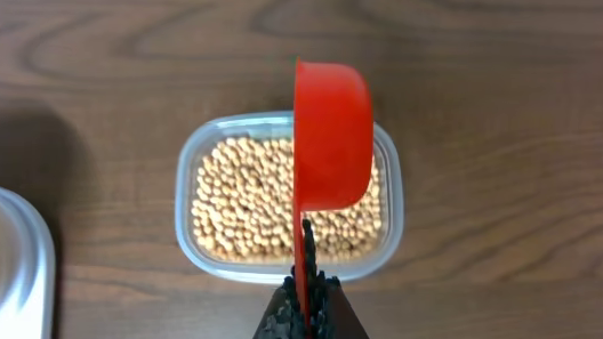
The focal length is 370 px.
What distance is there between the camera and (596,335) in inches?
11.68

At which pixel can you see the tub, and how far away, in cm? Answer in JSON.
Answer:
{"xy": [189, 236], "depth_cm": 26.0}

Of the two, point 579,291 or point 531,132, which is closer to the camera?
point 579,291

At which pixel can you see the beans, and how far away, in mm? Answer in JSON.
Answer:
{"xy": [243, 200], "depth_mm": 270}

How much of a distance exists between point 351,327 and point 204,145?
226 mm

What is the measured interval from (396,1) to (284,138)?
0.643 feet

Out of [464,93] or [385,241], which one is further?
[464,93]

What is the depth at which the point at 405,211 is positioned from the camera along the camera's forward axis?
0.326 meters

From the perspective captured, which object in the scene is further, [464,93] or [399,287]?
[464,93]

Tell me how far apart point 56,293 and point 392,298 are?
0.298m

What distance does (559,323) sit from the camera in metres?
0.300

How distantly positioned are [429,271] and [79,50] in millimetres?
400

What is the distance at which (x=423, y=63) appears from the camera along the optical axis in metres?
0.355

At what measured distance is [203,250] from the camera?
0.262m

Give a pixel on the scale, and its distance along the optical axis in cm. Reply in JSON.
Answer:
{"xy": [24, 333], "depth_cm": 29.9}

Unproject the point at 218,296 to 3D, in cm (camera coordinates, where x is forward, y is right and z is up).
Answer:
(31.8, -7.2, -11.0)

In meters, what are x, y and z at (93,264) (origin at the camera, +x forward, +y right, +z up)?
(0.330, -0.189, -0.086)

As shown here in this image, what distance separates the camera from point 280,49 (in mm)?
365

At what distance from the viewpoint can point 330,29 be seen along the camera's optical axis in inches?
14.44

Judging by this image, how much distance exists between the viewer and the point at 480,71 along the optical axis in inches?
13.79

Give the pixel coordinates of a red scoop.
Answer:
(332, 137)
